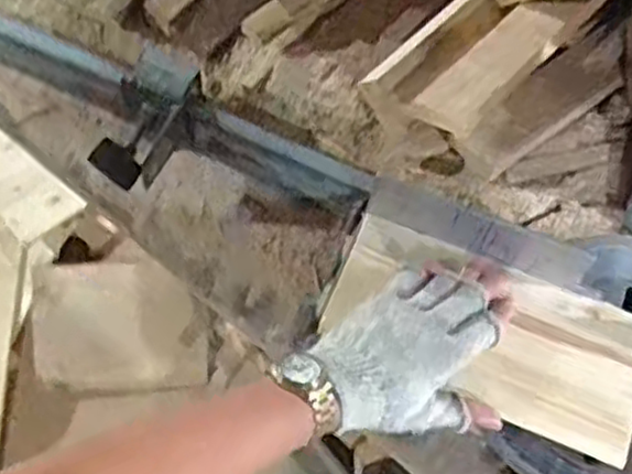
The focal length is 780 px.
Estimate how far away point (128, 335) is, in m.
1.390
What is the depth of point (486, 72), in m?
0.620
